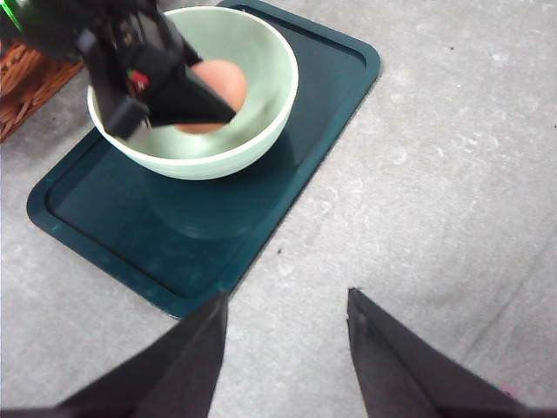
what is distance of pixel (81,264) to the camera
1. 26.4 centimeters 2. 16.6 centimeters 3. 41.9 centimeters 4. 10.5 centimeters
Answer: 1.
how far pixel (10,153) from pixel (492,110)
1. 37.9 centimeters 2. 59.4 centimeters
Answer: 1.
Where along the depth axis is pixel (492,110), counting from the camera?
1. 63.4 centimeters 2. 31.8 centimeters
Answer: 2.
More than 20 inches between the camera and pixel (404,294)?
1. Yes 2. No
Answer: 2.
